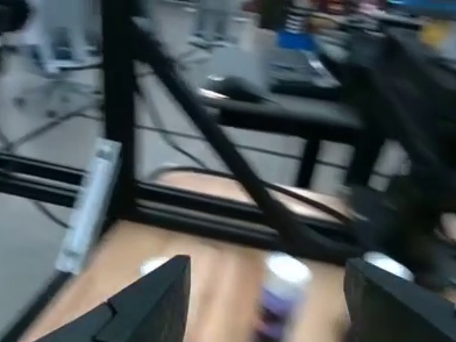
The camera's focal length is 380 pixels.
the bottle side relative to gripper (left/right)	right
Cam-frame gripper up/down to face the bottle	down
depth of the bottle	0.302m
